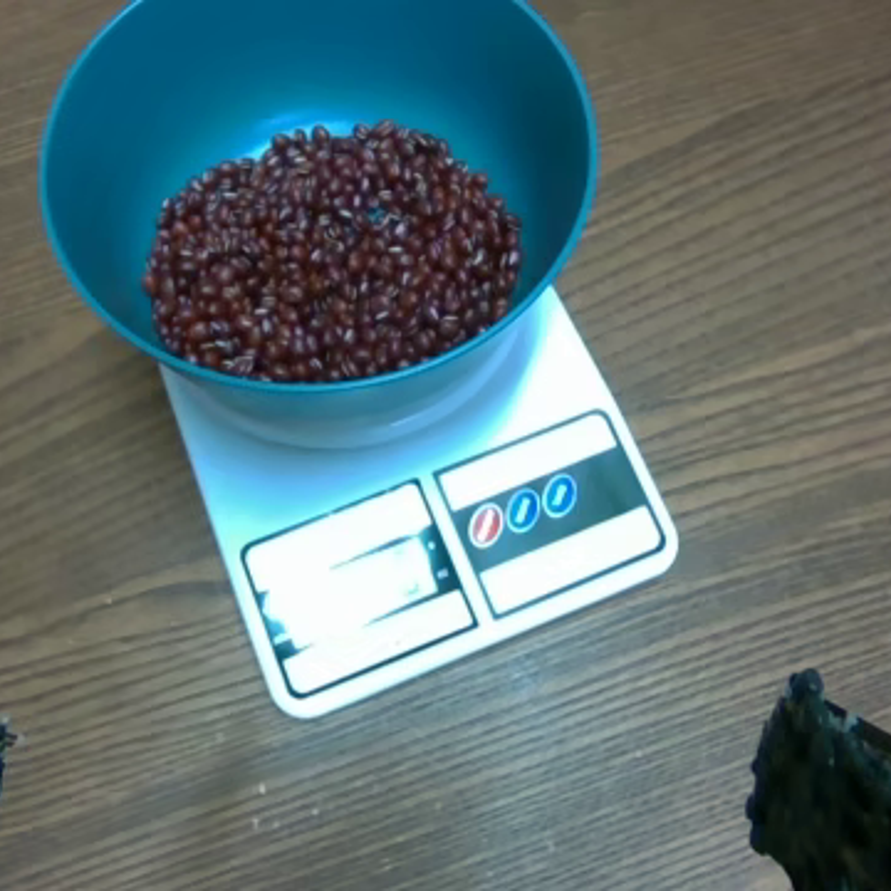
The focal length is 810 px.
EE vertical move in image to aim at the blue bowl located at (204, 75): Up
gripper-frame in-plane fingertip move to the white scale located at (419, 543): Right 10 mm, down 82 mm
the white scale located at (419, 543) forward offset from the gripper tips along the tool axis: 169 mm
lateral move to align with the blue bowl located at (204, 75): Left 68 mm
